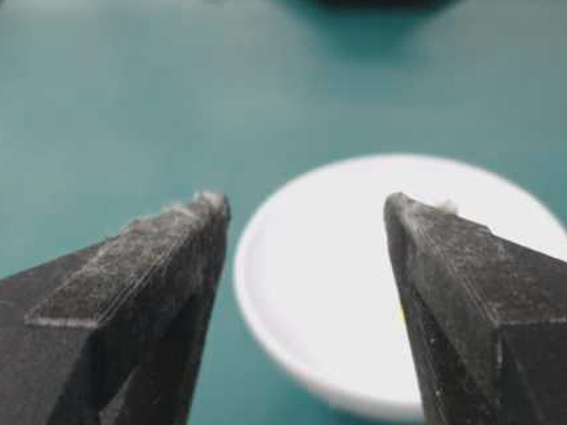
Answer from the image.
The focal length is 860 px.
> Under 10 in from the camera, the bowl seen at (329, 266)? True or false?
False.
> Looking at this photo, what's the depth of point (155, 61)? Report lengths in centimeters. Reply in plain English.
Point (155, 61) appears at a camera distance of 66.4 cm.
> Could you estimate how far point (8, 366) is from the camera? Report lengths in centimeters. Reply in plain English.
From the lens, point (8, 366) is about 8.4 cm away.
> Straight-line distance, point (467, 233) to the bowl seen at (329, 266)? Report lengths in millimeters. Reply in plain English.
Between point (467, 233) and the bowl seen at (329, 266), the distance is 320 mm.
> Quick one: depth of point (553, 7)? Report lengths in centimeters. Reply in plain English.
From the lens, point (553, 7) is about 71.5 cm away.
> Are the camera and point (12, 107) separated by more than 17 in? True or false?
True.
